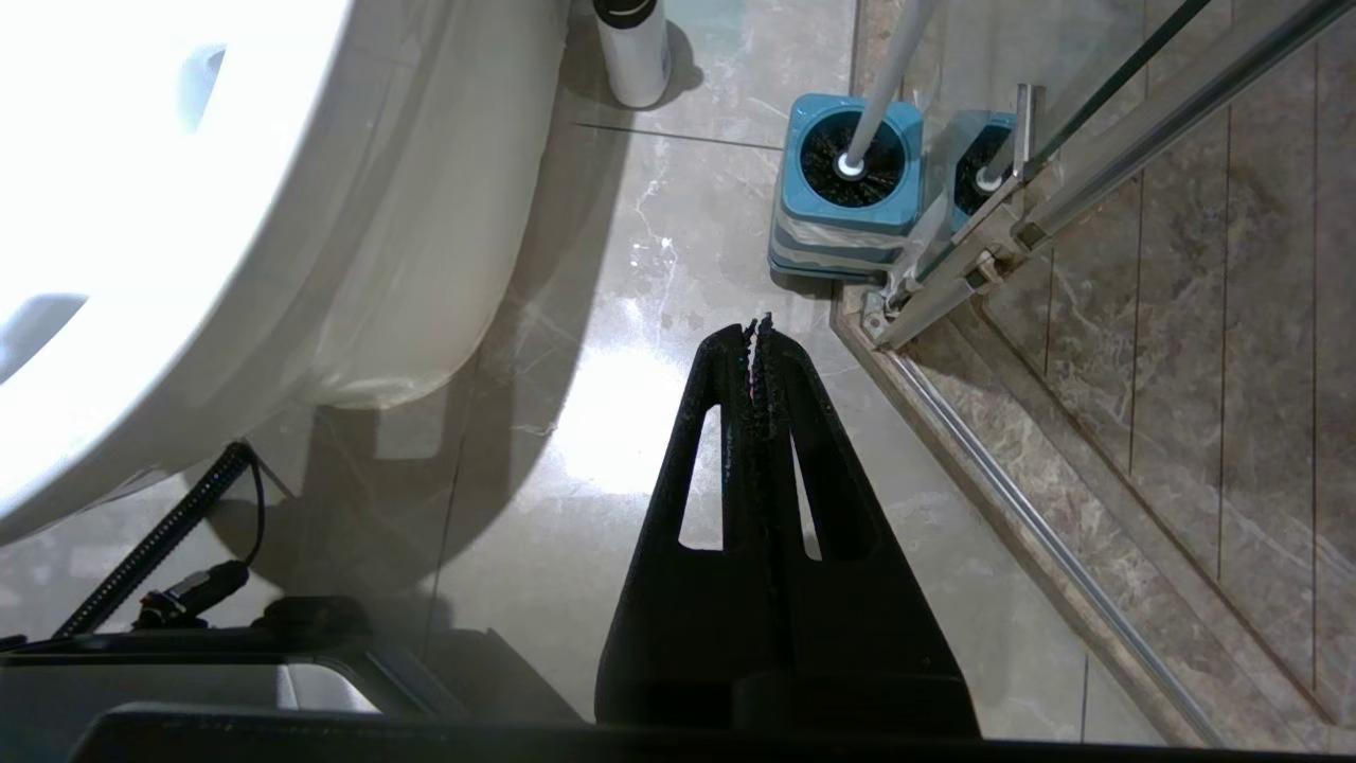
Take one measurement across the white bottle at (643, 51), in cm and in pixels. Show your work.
True size: about 6.4 cm
Edges: (604, 55), (670, 50)
Apparent size = sqrt((670 - 604)^2 + (55 - 50)^2) = 66 px
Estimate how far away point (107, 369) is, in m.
0.252
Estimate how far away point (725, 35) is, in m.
0.713
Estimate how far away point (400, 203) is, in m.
0.402
